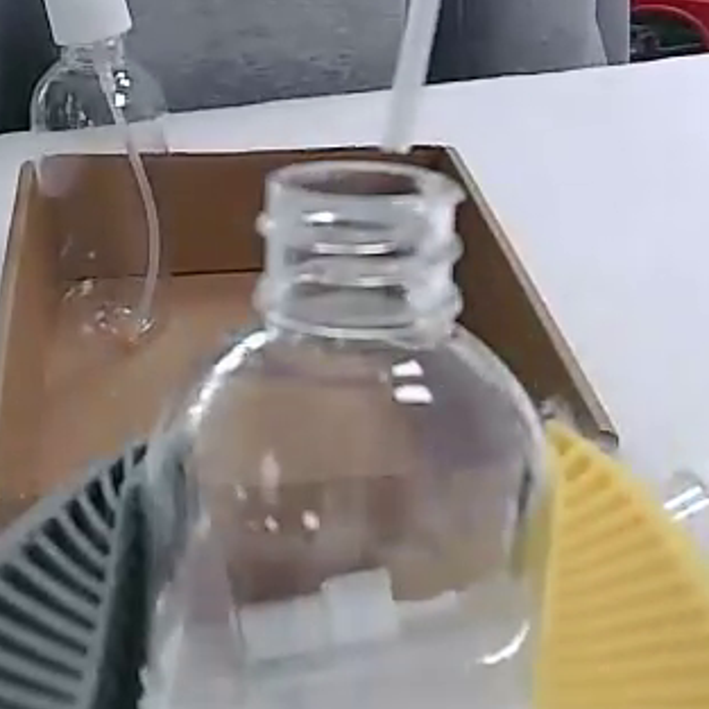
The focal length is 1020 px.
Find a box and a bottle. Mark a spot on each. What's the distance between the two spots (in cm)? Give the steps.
Box: pixel (78, 395), depth ≈ 35.2 cm
Bottle: pixel (98, 96), depth ≈ 33.5 cm
Gap in the image plane ≈ 10.1 cm
Depth gap = 35.2 - 33.5 = 1.7 cm
Total distance = sqrt(gap in the image plane^2 + depth gap^2) = sqrt(10.1^2 + 1.7^2) = 10.2 cm
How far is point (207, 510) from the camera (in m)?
0.13
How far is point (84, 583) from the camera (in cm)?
12.3
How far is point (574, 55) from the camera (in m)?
0.67
